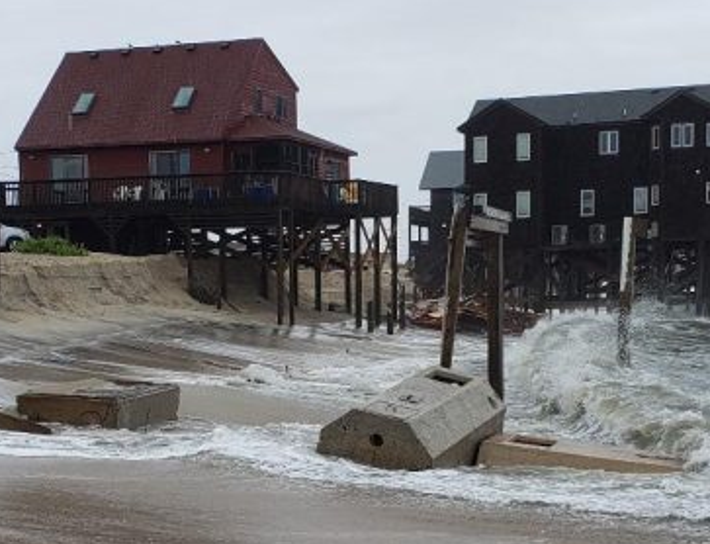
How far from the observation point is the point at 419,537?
7204 millimetres

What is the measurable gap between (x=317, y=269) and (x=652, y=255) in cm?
1953

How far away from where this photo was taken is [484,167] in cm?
5745

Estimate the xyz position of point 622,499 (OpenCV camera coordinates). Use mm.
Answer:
(1938, 1646, 8938)

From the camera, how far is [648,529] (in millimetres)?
7795

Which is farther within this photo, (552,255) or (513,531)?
(552,255)

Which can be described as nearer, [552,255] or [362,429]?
[362,429]

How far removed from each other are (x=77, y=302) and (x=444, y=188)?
42807 mm

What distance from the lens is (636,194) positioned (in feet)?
179

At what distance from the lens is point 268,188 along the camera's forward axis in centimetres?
3901

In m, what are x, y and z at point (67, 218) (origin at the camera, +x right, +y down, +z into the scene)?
(-9.37, -1.74, 41.36)

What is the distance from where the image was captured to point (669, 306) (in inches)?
2177

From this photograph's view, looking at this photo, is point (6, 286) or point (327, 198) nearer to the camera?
point (6, 286)

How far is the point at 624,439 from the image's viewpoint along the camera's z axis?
1308cm

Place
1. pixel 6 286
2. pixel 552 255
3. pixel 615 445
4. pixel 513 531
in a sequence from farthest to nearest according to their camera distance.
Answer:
pixel 552 255 → pixel 6 286 → pixel 615 445 → pixel 513 531

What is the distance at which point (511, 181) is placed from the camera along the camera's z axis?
56.8 meters

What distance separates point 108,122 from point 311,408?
34.8 m

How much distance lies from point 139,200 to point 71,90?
488 inches

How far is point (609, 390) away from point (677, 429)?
3.55 metres

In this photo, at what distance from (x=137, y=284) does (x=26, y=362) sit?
54.9ft

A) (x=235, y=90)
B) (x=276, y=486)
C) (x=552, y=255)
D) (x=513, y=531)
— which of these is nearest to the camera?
(x=513, y=531)

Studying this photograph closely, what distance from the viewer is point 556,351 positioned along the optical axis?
86.3 feet

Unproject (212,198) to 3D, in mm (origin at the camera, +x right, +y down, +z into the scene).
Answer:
(-4430, -2271, 39281)
